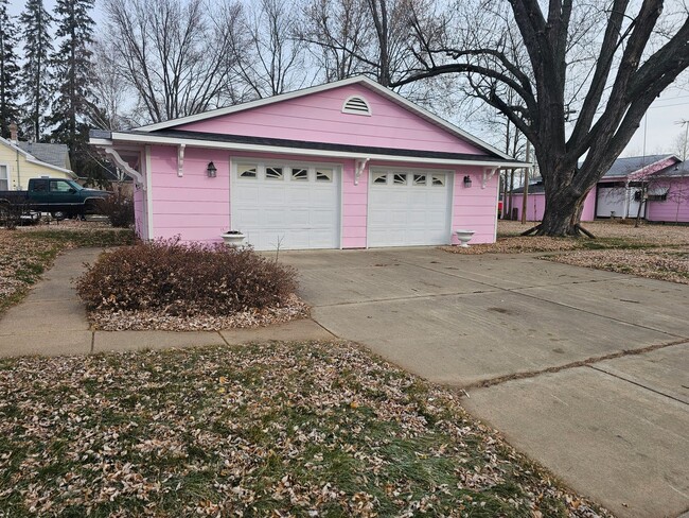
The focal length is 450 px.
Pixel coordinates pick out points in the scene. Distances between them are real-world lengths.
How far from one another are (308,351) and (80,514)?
89.1 inches

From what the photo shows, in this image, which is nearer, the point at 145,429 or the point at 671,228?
the point at 145,429

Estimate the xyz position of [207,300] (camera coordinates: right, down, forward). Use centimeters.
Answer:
(-154, 47, 504)

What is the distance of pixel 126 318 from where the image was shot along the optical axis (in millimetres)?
4703

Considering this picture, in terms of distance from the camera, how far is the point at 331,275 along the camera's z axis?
8.02 meters

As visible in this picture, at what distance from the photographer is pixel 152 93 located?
30.3 meters

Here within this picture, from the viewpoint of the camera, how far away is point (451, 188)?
1280 centimetres

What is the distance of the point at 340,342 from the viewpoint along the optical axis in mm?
4363

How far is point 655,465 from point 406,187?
1028cm

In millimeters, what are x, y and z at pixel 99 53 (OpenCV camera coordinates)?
(-16491, -13784, 30156)

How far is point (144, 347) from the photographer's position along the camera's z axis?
155 inches

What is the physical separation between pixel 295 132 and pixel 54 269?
596cm

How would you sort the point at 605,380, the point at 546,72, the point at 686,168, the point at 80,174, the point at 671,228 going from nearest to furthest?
the point at 605,380 < the point at 546,72 < the point at 671,228 < the point at 686,168 < the point at 80,174

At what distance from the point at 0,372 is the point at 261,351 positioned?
1.86m

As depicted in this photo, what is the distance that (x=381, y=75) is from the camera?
22.5m

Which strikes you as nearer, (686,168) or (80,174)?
(686,168)

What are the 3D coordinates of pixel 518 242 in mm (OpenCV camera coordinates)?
(5225, -492, 13445)

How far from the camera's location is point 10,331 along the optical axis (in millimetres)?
4289

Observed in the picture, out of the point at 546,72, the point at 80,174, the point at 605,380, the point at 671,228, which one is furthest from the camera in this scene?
the point at 80,174

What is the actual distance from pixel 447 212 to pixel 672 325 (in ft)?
26.0

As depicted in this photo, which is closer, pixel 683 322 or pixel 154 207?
pixel 683 322

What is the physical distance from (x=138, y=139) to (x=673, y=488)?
31.5ft

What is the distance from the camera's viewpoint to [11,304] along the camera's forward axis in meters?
5.30
